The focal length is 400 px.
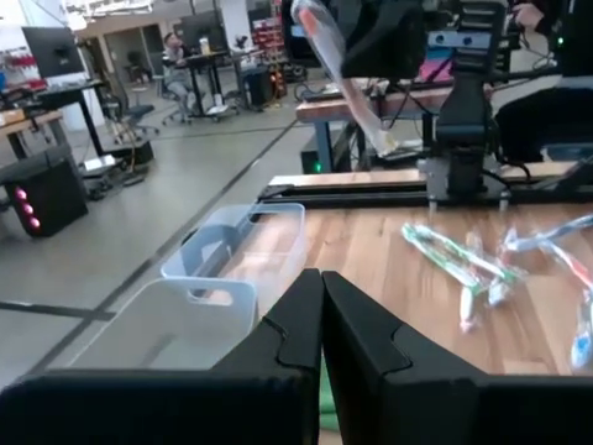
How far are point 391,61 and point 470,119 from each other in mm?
362

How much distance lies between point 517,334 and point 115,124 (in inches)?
235.18

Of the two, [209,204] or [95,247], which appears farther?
[209,204]

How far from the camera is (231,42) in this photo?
570.5cm

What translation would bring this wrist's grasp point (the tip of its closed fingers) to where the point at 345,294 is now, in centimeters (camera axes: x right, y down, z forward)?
(0.4, -0.4, -2.1)

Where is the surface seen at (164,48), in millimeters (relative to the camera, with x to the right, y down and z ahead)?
(-1848, -2434, 5544)

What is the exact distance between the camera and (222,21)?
18.050 ft

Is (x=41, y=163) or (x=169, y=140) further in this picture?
(x=169, y=140)

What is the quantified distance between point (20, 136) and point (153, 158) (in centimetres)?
156.1

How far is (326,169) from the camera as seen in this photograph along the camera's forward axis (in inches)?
73.59

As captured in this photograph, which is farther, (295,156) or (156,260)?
(295,156)

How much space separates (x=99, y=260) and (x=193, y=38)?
3999mm

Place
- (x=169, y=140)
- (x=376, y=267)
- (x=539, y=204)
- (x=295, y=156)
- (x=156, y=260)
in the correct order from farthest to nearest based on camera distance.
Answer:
(x=169, y=140)
(x=295, y=156)
(x=156, y=260)
(x=539, y=204)
(x=376, y=267)

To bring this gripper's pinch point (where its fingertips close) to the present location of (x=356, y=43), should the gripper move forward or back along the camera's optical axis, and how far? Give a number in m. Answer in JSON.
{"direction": "forward", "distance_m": 0.197}

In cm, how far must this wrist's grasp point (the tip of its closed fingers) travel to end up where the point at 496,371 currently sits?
34.2

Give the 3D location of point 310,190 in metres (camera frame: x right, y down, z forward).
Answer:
(0.028, -0.064, 0.819)

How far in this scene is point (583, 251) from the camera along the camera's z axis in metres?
0.516

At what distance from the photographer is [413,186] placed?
29.87 inches

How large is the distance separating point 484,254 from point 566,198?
224 millimetres

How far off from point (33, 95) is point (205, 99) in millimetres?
3065

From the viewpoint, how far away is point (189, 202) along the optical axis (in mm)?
3434

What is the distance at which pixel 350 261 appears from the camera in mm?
584

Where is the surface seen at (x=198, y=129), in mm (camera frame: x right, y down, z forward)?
(-1480, -1401, 5976)

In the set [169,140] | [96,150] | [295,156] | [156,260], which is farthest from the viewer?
[169,140]

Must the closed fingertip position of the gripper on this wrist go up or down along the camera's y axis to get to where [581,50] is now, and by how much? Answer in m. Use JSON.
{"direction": "up", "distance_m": 0.704}

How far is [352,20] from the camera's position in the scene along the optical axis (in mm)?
312

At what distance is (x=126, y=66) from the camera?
5563 millimetres
